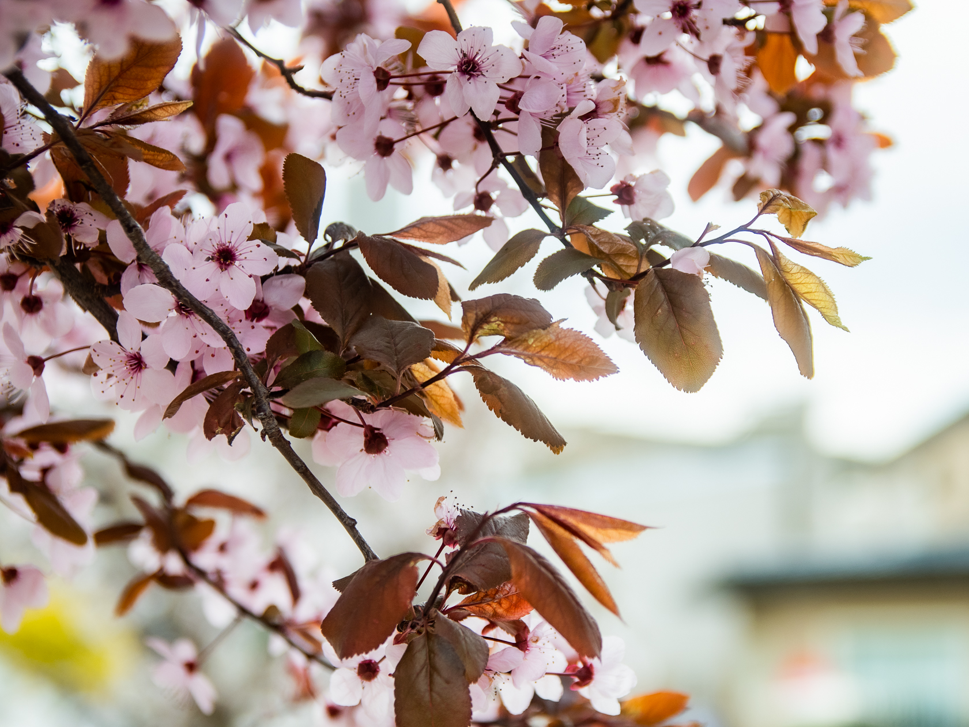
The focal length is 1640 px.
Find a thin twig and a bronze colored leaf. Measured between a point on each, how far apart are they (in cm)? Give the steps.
Thin twig: at (197, 307), depth ~ 31.9 cm
Bronze colored leaf: at (788, 314), depth ~ 32.9 cm
Gap across the image ~ 11.6 cm
Depth gap = 32.9 - 31.9 = 1.0 cm
Straight-line distance = sqrt(gap across the image**2 + depth gap**2) = sqrt(11.6**2 + 1.0**2) = 11.6 cm
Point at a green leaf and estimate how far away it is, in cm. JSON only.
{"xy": [430, 697], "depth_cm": 31.5}
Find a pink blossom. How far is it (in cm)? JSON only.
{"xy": [376, 449], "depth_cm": 33.1}
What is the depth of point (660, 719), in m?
0.407
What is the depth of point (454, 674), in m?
0.314
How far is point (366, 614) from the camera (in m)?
0.309
